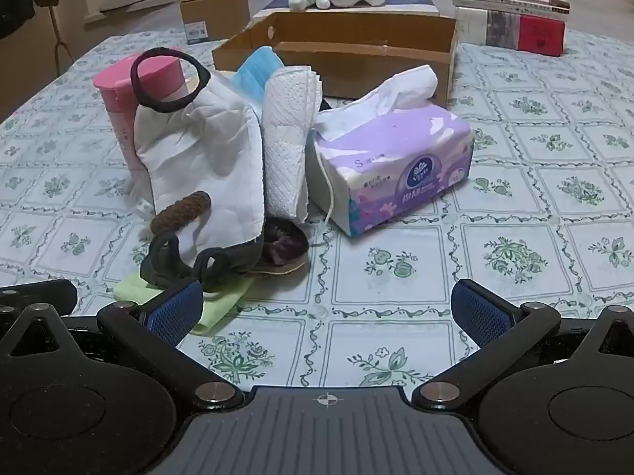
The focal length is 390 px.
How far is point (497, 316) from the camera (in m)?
0.10
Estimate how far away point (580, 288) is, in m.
0.24
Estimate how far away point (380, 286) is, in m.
0.27
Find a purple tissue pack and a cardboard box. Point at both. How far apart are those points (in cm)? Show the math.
Purple tissue pack: at (400, 158), depth ≈ 28.3 cm
Cardboard box: at (215, 13), depth ≈ 72.9 cm
Difference across the image ≈ 45.7 cm
Depth difference = 72.9 − 28.3 = 44.6 cm
Total distance = √(difference across the image² + depth difference²) = √(45.7² + 44.6²) = 63.9 cm
